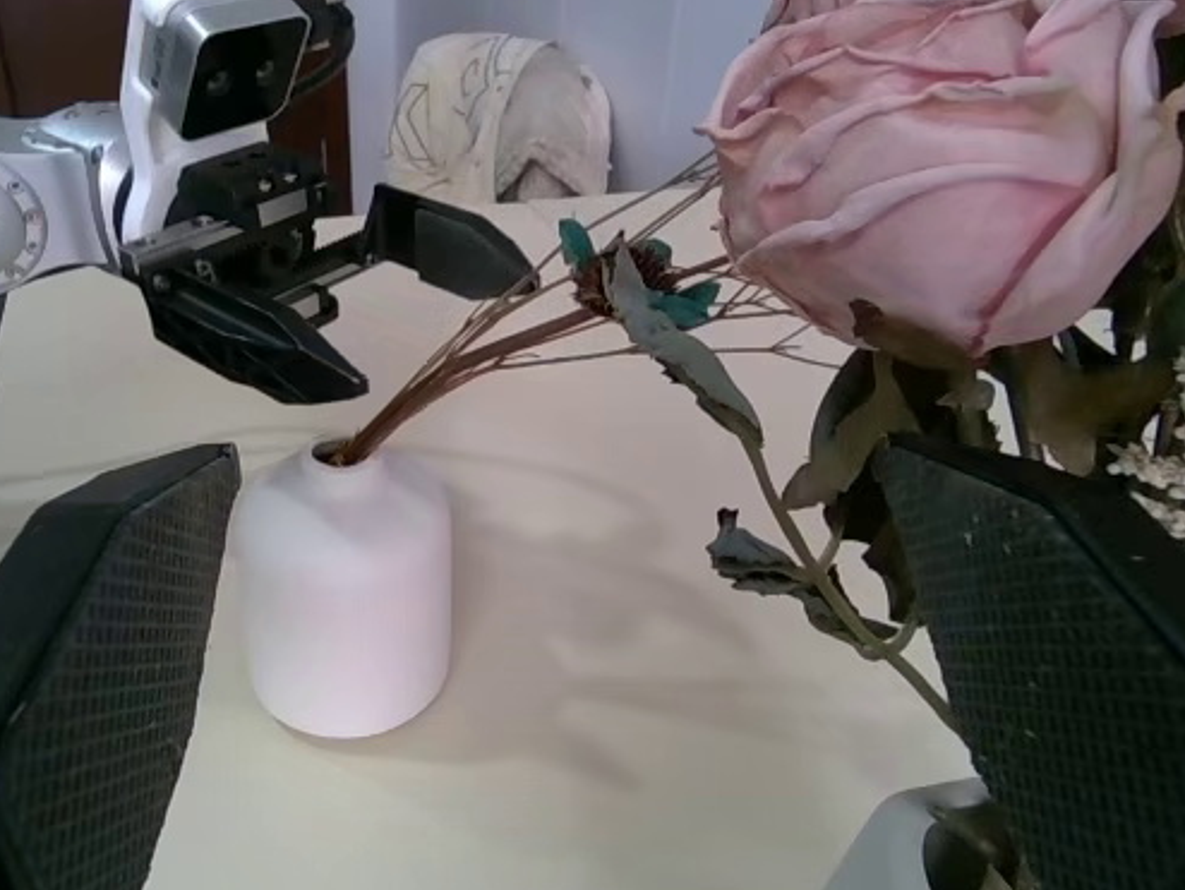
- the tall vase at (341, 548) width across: 7.2 centimeters.
